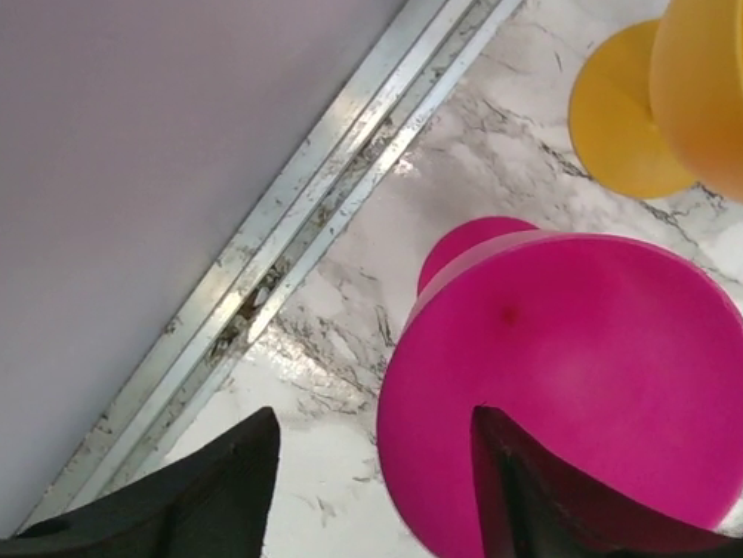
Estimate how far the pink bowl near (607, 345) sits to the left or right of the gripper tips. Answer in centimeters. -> Something like 5.9 centimeters right.
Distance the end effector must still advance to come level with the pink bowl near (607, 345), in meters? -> Around 0.012 meters to go.
